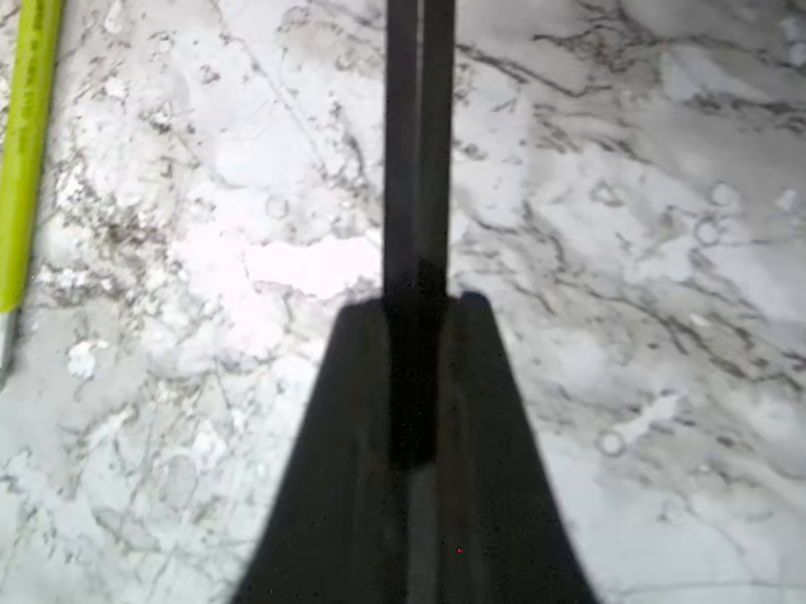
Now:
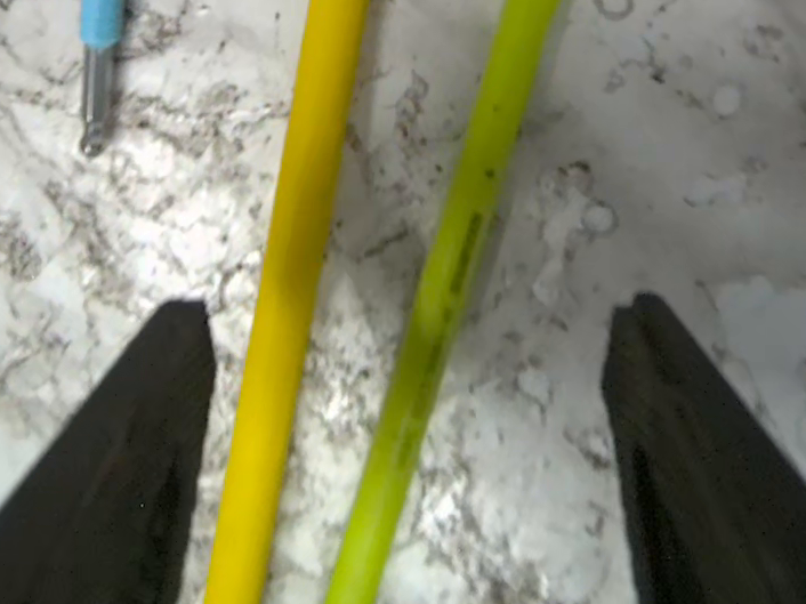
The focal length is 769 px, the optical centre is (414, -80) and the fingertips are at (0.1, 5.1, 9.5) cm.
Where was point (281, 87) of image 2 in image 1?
out of view
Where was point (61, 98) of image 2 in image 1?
out of view
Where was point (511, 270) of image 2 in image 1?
[89, 16]
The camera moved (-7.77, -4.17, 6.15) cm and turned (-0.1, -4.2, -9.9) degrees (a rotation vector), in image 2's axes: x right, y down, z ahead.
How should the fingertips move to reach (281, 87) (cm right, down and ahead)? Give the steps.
Match in image 1: out of view, so can't triangulate
Depth ≈ 12.3 cm
Right of the camera ≈ -2.1 cm
Down from the camera ≈ 2.5 cm
From the fingertips = (right, down, depth) - fingertips = (-2.1, 2.5, 12.3) - (0.1, 5.1, 9.5) = (-2.2, -2.6, 2.8) cm
Between the fingers? no
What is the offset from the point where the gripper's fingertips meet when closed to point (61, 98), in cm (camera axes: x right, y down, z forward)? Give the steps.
Match in image 1: out of view, so can't triangulate
Depth ≈ 12.8 cm
Right of the camera ≈ -5.9 cm
Down from the camera ≈ 2.8 cm
From the fingertips = (right, down, depth) - fingertips = (-5.9, 2.8, 12.8) - (0.1, 5.1, 9.5) = (-6.0, -2.3, 3.3) cm
Between the fingers? no
